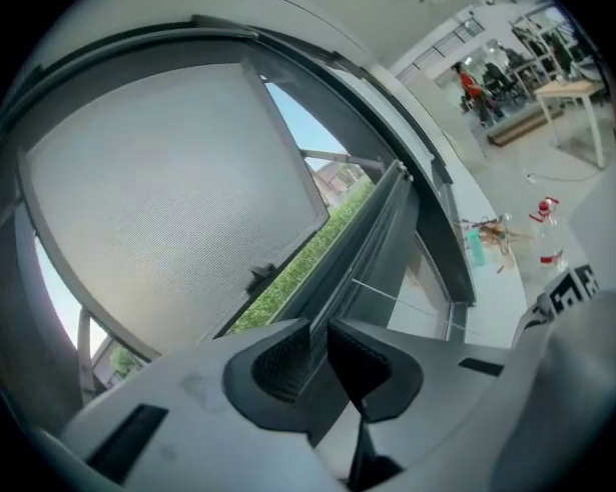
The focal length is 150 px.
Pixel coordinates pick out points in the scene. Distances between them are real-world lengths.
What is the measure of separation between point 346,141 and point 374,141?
0.100m

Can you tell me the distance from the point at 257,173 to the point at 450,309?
3.368 ft

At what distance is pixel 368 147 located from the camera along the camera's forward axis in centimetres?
38.4

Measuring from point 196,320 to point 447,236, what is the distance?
836mm

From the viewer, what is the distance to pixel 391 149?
1.158ft

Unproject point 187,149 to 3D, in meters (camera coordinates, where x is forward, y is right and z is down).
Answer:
(0.307, -0.327, -0.259)

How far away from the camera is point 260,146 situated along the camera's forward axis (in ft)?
1.495

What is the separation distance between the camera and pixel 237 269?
0.427 meters

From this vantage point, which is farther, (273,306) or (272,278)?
(273,306)

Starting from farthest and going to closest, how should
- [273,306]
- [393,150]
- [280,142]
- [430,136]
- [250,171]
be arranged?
[430,136], [273,306], [280,142], [250,171], [393,150]

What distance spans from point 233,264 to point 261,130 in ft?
1.536

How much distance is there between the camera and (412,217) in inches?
12.89

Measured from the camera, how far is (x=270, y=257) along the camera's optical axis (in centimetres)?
50.2

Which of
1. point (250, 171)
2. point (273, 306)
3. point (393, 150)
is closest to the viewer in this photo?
point (393, 150)

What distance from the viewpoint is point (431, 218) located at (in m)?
0.425

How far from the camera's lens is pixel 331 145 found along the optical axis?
1.517ft

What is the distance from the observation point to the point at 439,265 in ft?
1.661

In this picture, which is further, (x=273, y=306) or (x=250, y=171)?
(x=273, y=306)

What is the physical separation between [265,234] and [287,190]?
188mm

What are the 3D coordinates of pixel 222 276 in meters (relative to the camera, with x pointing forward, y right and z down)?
(0.398, -0.243, 0.087)

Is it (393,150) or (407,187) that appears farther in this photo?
(393,150)

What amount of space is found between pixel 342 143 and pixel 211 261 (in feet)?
1.767

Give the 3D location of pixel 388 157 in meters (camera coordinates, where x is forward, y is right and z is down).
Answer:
(0.361, 0.226, -0.255)
